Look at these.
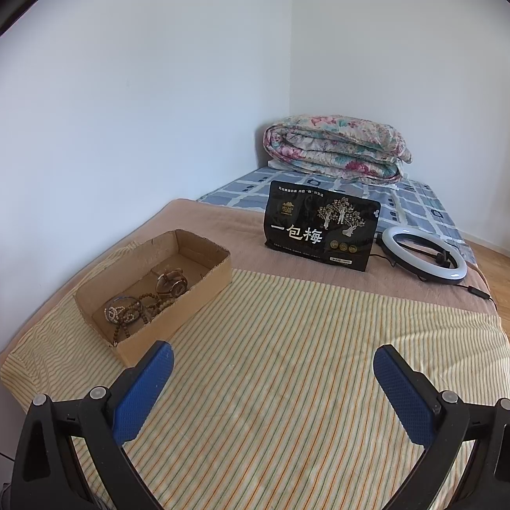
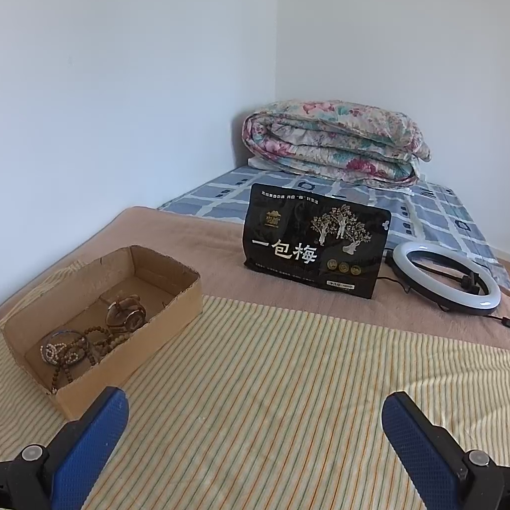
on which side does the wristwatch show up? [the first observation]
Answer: Left
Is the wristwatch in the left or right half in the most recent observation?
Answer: Left
